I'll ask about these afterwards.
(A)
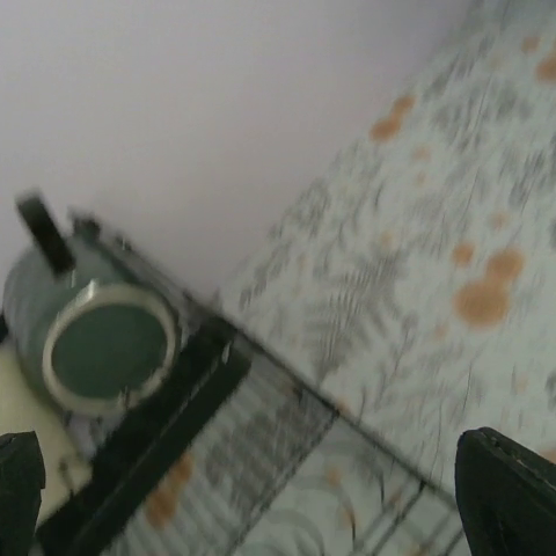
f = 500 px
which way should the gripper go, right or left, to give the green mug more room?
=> right
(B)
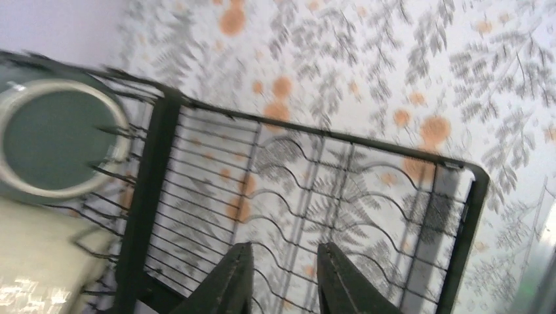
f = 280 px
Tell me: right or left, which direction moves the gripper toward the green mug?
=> left
